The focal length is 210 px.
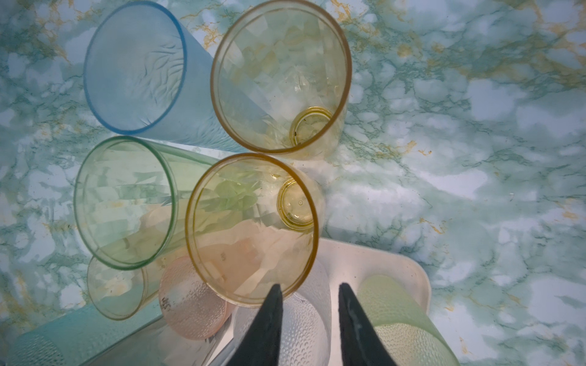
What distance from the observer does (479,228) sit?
0.719ft

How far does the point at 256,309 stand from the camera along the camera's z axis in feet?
0.515

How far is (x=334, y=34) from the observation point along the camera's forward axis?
111mm

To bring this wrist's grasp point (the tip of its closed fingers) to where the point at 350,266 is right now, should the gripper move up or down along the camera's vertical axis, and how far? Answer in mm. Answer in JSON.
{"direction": "down", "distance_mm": 47}

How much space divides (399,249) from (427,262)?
3.1cm

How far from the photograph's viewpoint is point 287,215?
10.03 inches

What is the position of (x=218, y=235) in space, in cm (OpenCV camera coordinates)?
(-6.3, 3.8, 14.3)

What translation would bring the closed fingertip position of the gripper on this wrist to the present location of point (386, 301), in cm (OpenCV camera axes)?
(6.1, 4.1, 6.7)

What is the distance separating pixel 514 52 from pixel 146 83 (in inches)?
14.09

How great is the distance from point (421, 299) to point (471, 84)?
0.736ft

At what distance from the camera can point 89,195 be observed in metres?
0.146

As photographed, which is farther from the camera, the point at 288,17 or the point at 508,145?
the point at 508,145

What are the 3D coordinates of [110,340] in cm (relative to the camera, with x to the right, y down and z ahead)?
(-20.0, 15.4, 20.6)

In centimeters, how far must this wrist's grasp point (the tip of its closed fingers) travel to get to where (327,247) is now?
15.1

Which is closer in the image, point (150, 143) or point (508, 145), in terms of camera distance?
point (150, 143)

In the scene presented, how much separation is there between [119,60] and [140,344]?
0.214 m

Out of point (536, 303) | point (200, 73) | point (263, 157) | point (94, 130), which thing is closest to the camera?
point (263, 157)

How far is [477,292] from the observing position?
21.9 cm

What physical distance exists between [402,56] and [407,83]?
3.0 centimetres

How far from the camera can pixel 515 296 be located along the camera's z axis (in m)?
0.212

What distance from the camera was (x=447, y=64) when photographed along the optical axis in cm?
22.6

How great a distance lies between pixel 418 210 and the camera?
231mm

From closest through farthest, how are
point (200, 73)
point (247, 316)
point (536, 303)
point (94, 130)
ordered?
point (200, 73) < point (247, 316) < point (536, 303) < point (94, 130)

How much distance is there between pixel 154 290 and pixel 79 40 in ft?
1.299

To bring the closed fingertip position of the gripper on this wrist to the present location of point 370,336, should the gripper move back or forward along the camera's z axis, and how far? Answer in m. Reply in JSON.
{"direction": "back", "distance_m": 0.030}

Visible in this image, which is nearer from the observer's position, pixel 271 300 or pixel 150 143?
pixel 271 300

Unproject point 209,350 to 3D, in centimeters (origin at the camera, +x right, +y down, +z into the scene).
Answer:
(-10.4, 16.9, 21.3)
